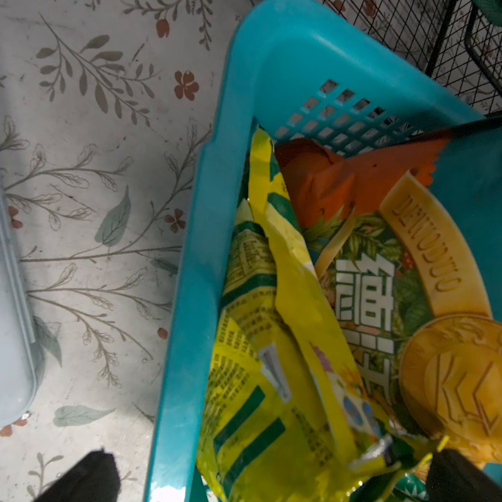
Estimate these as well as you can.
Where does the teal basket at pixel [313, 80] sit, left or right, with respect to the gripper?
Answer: right
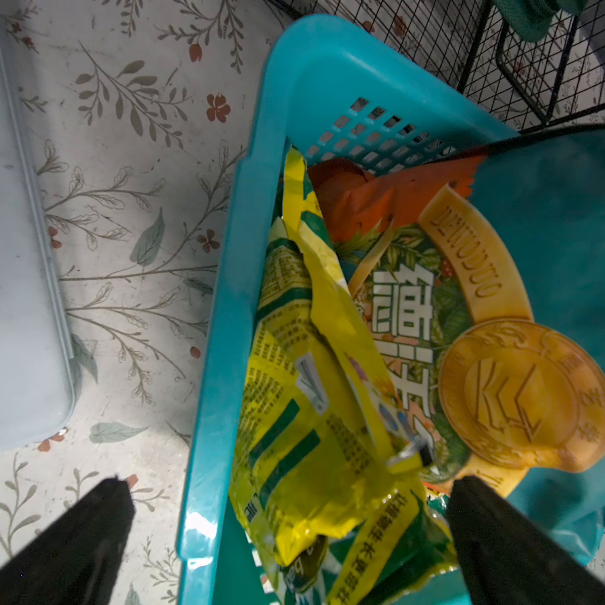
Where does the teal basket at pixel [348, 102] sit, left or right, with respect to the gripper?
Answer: right
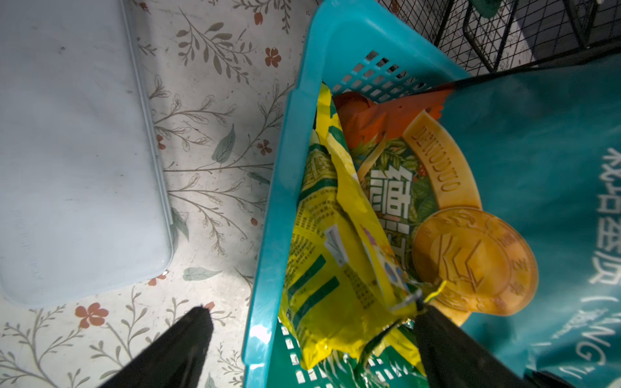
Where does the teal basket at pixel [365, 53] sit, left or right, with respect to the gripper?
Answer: right
